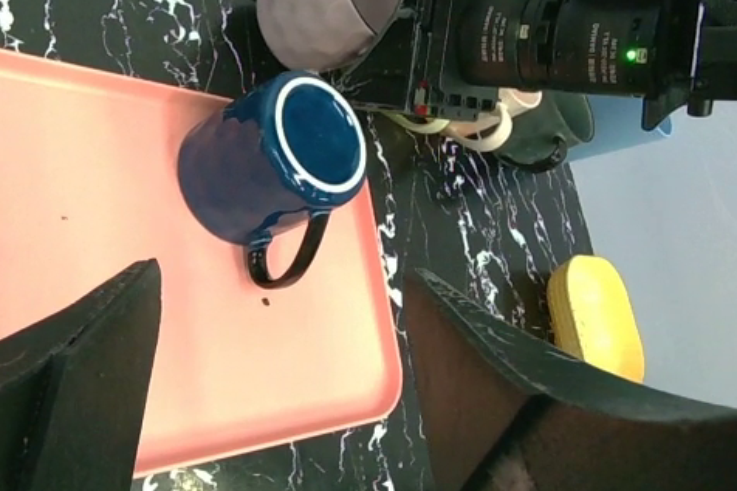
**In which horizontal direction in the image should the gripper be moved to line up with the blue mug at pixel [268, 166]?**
Left

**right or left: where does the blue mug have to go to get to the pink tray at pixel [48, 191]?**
Left

